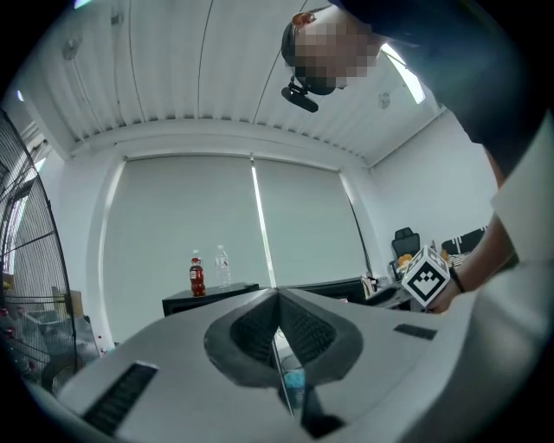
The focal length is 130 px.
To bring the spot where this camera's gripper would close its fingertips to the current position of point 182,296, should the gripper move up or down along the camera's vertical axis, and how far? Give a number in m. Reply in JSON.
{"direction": "down", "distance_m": 0.245}

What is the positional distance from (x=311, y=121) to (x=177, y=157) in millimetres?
1938

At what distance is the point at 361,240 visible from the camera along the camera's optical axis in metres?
1.984

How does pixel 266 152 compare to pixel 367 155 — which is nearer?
pixel 266 152

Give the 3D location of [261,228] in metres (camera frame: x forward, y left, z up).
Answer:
(1.427, 0.136, -0.041)

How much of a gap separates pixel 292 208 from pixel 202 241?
1.101 meters

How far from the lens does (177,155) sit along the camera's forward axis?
133.1cm

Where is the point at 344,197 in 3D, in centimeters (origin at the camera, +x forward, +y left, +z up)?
(216.8, -125.2, 49.4)

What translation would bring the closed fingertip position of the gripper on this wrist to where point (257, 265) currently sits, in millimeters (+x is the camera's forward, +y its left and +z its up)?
(1172, 176, -350)

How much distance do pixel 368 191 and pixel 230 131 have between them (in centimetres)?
261.3

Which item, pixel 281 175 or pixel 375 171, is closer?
pixel 281 175

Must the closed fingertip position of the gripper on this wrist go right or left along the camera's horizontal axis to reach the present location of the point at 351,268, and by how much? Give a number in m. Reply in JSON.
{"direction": "right", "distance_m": 1.107}

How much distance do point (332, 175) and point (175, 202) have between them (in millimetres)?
2514

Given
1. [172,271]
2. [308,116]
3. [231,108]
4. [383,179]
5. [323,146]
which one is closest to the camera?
[172,271]

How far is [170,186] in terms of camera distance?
1.206 m

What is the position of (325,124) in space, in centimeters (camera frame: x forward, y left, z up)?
(169.5, -80.1, 159.9)

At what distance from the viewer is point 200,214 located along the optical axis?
48.85 inches

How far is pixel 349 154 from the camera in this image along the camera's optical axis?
2338mm

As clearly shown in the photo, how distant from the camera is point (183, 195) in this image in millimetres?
1228

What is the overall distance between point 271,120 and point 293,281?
2.118 meters

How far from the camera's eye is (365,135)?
1907mm

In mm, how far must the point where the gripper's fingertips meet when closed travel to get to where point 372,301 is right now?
292

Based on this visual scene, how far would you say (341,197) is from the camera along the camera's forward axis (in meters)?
2.136

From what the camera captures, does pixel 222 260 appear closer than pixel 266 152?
Yes

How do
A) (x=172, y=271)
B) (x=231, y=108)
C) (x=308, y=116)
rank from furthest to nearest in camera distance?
(x=308, y=116) → (x=231, y=108) → (x=172, y=271)

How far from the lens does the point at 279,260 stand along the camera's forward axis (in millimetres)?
1376

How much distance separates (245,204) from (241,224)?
24.3 centimetres
